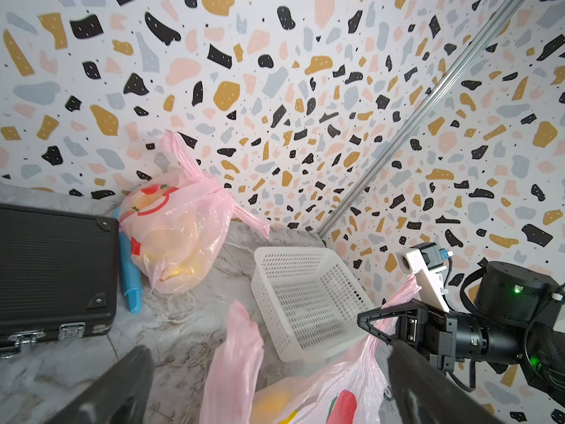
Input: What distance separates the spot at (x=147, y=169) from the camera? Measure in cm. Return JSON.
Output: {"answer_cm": 56.4}
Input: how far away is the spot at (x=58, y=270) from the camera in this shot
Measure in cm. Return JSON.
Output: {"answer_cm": 33.9}
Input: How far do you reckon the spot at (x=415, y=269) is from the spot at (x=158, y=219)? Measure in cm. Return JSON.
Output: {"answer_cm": 41.9}
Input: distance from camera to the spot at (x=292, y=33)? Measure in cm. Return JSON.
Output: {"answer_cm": 52.3}
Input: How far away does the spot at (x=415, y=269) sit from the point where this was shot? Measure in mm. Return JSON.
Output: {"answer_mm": 332}
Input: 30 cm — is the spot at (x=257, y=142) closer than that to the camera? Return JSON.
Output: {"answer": false}
